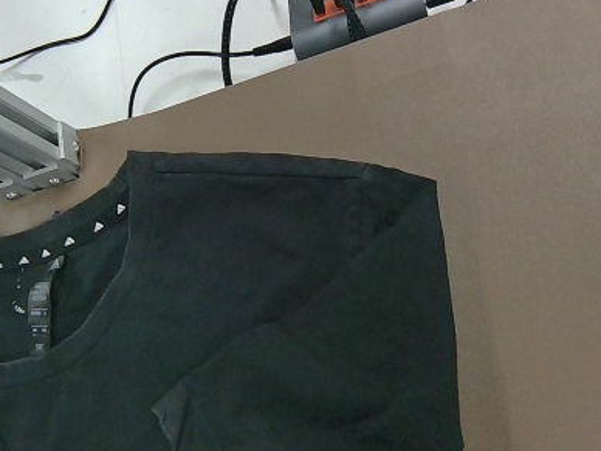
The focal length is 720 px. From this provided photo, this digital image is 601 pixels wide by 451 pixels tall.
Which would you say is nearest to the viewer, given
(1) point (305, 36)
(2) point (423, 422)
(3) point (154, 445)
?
(2) point (423, 422)

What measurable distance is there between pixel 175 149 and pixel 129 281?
0.085 metres

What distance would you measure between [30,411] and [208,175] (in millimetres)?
177

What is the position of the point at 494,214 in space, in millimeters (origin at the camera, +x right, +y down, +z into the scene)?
(97, -5, 369)

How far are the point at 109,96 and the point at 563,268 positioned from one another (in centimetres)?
39.4

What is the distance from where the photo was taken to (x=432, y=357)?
1.150ft

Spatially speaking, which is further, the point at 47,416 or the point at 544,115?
the point at 47,416

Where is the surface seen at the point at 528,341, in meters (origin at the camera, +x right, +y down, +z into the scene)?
(0.107, 0.055, 0.350)

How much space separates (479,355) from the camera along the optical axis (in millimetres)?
355

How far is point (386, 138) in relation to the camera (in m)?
0.396

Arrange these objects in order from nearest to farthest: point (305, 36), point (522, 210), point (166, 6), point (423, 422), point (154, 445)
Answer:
1. point (423, 422)
2. point (522, 210)
3. point (154, 445)
4. point (305, 36)
5. point (166, 6)

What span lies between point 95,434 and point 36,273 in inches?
4.25

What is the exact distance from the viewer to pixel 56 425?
0.410 meters

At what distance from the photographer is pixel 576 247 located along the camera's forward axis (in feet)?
1.160

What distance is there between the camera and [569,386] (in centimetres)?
34.0

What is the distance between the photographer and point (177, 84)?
573 millimetres

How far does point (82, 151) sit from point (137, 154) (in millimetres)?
45

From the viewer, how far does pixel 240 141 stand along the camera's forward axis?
16.63 inches

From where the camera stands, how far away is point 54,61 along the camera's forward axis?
62.0cm

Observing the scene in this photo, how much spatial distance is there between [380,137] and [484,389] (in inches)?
5.57

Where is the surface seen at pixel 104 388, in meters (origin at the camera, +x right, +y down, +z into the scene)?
(-0.113, 0.094, 0.406)

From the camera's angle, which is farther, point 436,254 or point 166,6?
point 166,6

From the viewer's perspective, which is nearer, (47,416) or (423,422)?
(423,422)
